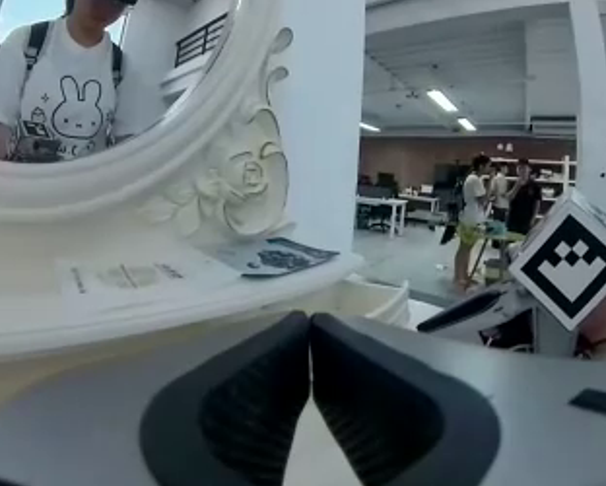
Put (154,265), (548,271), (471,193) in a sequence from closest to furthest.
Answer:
1. (548,271)
2. (154,265)
3. (471,193)

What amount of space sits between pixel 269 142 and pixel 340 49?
0.32 metres

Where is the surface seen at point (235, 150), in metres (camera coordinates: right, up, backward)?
(-0.086, 0.114, -0.351)

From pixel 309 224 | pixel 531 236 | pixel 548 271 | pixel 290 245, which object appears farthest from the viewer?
pixel 309 224

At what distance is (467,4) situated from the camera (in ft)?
5.53

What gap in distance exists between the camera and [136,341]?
20.2cm

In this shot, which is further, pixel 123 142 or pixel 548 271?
pixel 123 142

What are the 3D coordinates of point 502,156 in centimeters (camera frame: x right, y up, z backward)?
(383.3, 146.9, -477.4)

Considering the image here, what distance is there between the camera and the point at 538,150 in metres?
4.47

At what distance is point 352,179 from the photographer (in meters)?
0.68

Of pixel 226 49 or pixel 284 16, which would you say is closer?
pixel 226 49

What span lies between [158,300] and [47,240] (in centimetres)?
12.3

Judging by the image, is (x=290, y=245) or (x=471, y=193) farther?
(x=471, y=193)

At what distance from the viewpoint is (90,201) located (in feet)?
0.78

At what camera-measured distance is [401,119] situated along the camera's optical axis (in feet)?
15.59

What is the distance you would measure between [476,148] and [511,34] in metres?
3.15

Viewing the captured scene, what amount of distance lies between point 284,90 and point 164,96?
18.7 centimetres

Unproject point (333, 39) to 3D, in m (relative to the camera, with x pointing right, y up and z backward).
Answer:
(0.061, 0.400, -0.486)

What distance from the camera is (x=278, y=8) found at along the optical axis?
32.7cm

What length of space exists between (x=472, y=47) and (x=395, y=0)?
1.11 m

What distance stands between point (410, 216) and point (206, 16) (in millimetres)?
5680

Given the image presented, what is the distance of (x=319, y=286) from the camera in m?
0.32

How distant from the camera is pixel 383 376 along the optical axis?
0.248 feet
